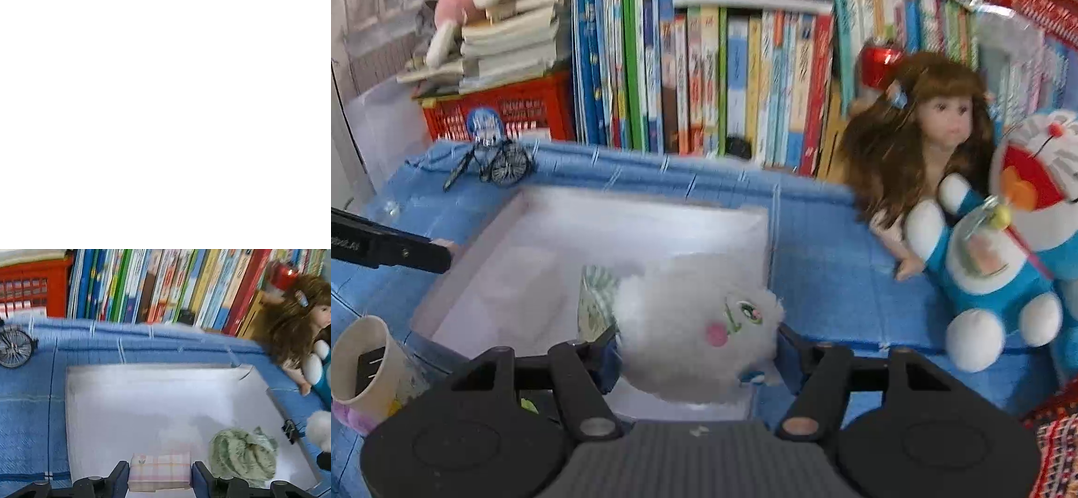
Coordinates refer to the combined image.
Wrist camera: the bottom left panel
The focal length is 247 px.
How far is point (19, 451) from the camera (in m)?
0.234
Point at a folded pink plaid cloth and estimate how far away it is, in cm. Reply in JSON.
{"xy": [160, 470], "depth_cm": 13.2}
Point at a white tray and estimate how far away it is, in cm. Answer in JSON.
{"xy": [131, 398], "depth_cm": 32.1}
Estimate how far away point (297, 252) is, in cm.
43.3
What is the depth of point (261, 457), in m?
0.251
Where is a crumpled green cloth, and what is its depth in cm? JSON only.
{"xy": [242, 455], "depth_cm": 25.8}
